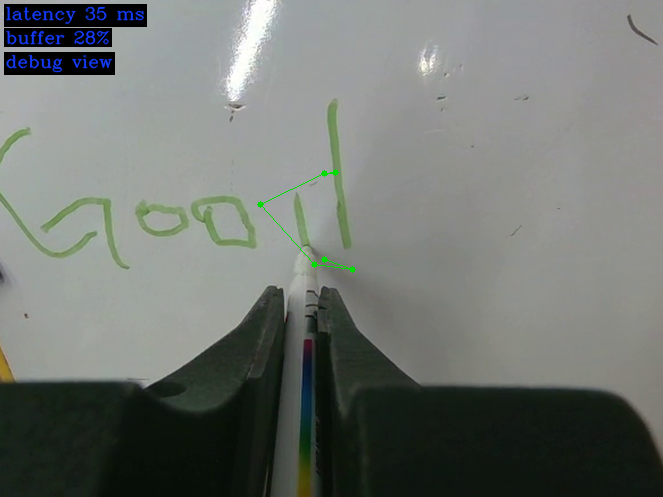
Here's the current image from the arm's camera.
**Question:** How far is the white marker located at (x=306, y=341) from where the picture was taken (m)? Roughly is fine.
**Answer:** Roughly 0.12 m.

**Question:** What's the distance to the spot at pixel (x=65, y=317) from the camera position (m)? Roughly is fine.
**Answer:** Roughly 0.22 m.

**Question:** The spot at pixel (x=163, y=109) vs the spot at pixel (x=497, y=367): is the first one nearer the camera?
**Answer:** Yes.

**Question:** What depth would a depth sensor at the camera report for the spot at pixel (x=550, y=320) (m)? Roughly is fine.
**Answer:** It's roughly 0.19 m from the lens.

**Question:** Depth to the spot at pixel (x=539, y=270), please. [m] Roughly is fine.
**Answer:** Estimated at 0.18 m.

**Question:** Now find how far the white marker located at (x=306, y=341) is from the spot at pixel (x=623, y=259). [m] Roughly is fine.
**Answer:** I'd say 0.13 m.

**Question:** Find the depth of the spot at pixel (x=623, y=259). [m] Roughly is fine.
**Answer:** Its depth is about 0.18 m.

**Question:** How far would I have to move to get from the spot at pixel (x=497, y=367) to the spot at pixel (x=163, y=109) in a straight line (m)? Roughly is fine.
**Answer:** Approximately 0.16 m.

